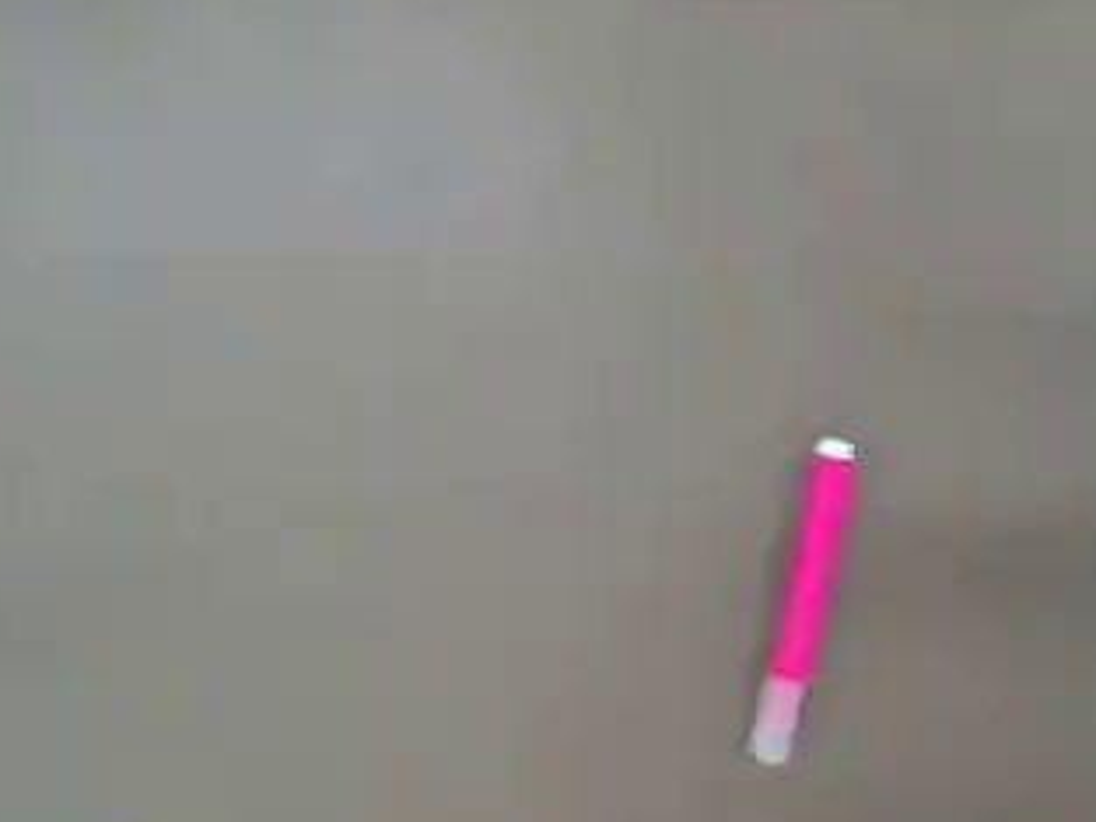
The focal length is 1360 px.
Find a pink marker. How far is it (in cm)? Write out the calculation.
Position in the image: (831, 470)
Edges: (769, 765), (838, 440)
Apparent span = √((838 - 769)² + (765 - 440)²) = 332 px
True span ≈ 13.4 cm
Depth = focal length × true span / apparent span = 1360 × 13.4 / 332 = 54.9 cm
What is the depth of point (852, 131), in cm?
51.5
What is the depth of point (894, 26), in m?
0.509
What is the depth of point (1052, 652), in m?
0.541
